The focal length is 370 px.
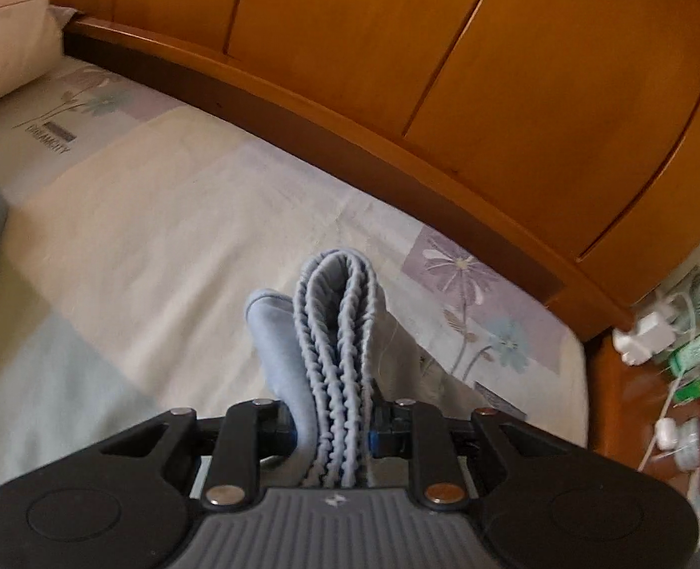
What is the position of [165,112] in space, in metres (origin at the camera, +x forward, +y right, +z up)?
(0.415, -0.243, 0.233)

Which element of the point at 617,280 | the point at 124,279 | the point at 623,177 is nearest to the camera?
the point at 124,279

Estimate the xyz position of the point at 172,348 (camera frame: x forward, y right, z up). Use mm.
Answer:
(267, -139, -50)

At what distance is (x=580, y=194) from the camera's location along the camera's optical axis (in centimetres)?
34.9

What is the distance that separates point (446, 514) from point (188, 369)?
0.253 metres

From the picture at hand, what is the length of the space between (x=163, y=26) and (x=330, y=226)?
401 millimetres

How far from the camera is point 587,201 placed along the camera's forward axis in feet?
1.148

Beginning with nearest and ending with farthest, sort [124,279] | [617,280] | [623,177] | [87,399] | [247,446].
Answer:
[247,446]
[87,399]
[124,279]
[623,177]
[617,280]

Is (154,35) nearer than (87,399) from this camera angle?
No

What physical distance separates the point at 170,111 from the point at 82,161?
5.66 inches

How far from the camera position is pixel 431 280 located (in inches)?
15.72

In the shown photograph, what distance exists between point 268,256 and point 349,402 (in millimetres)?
258

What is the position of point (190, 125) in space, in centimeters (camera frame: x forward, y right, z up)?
(41.5, -20.2, 20.5)

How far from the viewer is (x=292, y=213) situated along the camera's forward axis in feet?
1.259

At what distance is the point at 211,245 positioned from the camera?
32.9cm

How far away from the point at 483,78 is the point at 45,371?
480mm

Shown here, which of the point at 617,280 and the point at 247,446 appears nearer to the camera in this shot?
the point at 247,446

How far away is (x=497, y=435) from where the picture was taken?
0.080 meters

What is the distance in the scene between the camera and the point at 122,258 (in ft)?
0.952

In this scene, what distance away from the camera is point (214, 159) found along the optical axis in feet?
1.294

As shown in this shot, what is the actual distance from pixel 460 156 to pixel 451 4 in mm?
172

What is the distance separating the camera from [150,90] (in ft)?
1.418
